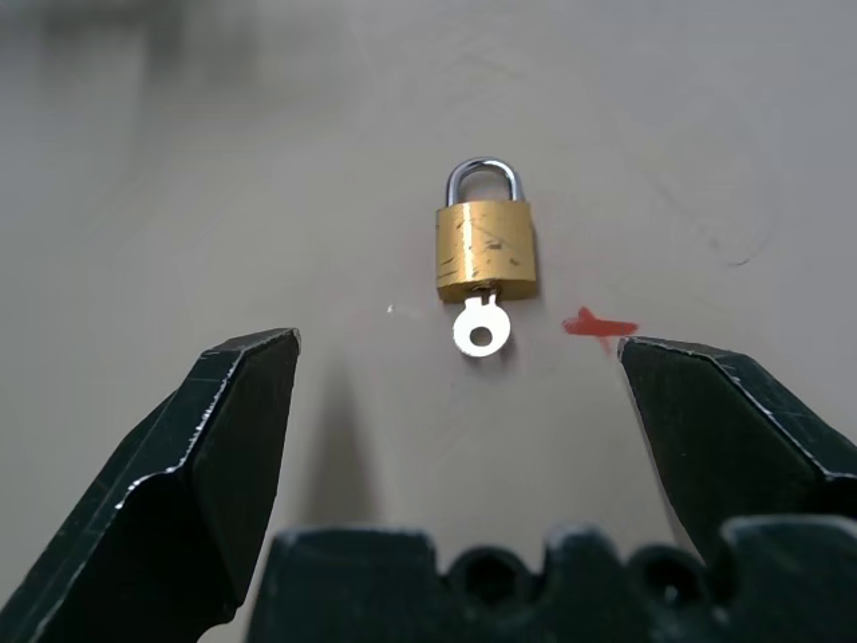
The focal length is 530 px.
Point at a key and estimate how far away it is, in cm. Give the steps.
Location: (482, 327)
Edge pixels: (453, 340), (506, 313)
Size in the image = √((506 − 453)² + (340 − 313)²) = 59 px
True size ≈ 1.3 cm
Depth = focal length × true size ÷ size in the image = 530 × 1.3 ÷ 59 = 11.7 cm
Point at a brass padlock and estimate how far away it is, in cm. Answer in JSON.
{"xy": [488, 248], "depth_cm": 12.2}
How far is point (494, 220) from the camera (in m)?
0.13
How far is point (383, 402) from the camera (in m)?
0.13
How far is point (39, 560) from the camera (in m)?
0.05
